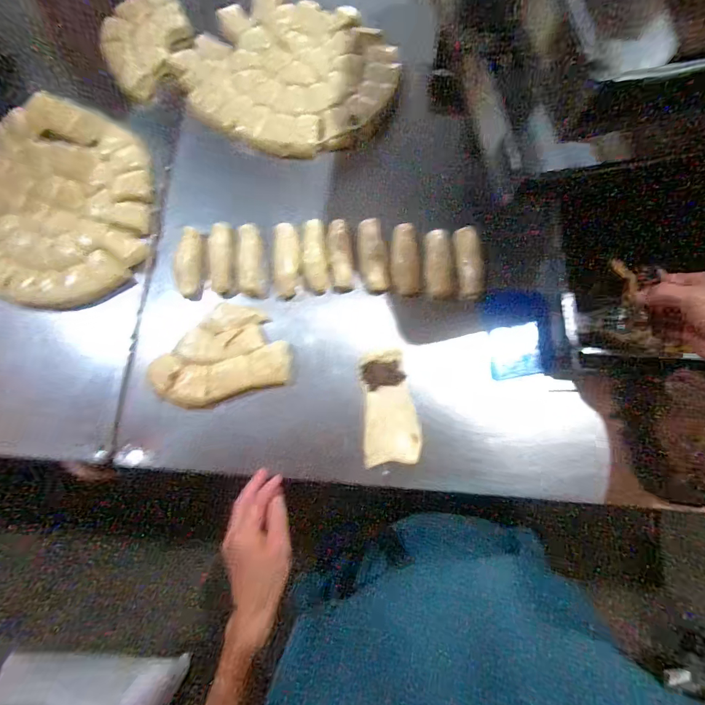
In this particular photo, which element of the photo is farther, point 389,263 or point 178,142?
point 178,142

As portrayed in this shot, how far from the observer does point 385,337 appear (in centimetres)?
53.8

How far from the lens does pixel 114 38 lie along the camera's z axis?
2.168ft

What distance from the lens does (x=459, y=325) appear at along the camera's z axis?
1.766 ft

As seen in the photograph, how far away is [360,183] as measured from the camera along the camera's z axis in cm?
58.7

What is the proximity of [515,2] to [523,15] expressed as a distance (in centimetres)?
1.6

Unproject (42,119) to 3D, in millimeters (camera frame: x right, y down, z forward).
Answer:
(-480, -362, 648)

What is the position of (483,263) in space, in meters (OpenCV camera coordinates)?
(0.183, -0.122, 0.539)

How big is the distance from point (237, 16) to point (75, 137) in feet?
1.081

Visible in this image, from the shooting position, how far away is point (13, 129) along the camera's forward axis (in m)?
0.638

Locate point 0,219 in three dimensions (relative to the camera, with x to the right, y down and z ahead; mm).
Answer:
(-527, -199, 631)

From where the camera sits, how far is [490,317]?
53.3 centimetres

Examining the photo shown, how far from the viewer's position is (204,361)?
552mm

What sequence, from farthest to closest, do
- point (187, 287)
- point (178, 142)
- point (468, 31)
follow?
point (178, 142) > point (187, 287) > point (468, 31)

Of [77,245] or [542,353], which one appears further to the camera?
[77,245]

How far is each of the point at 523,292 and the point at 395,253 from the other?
185 mm

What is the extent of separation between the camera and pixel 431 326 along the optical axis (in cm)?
54.0

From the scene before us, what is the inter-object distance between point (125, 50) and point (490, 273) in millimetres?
684

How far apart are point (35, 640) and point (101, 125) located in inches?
49.63

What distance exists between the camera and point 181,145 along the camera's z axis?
64.3 cm

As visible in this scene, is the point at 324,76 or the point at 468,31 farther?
the point at 324,76

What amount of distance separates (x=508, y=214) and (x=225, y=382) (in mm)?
448

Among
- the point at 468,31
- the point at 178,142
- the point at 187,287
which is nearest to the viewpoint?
the point at 468,31
